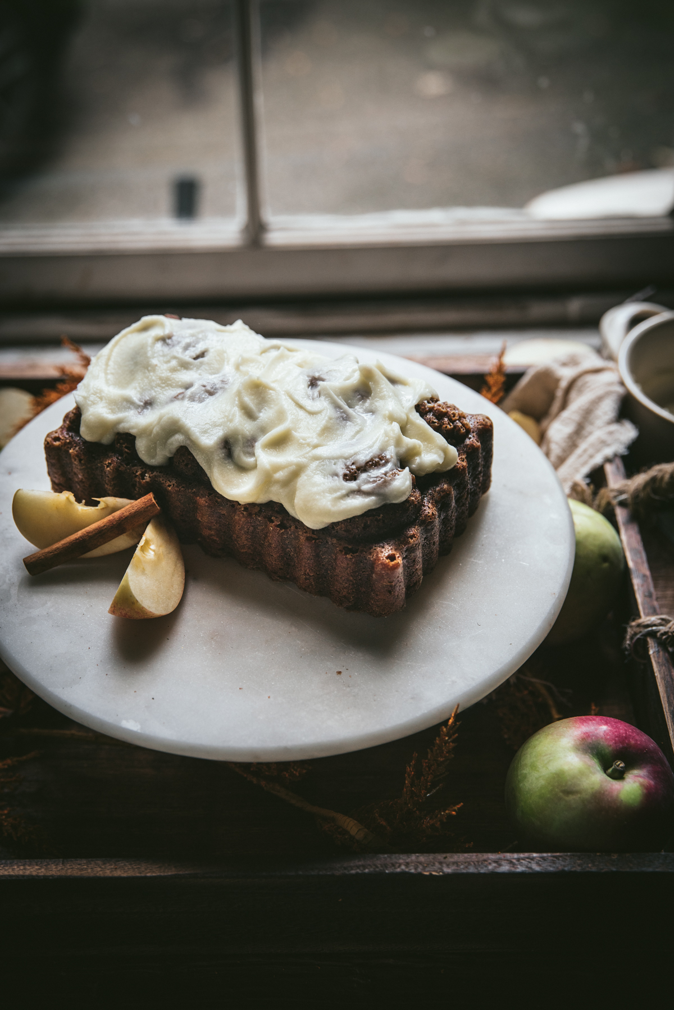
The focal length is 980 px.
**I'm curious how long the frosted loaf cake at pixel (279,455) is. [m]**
The span of the frosted loaf cake at pixel (279,455) along its longest direction is 0.208 m.

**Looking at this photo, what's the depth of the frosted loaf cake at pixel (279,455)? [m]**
From the look of it, the frosted loaf cake at pixel (279,455) is 0.475 m from the camera.

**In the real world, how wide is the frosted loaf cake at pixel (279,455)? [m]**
Width-wise, the frosted loaf cake at pixel (279,455) comes in at 0.111 m.

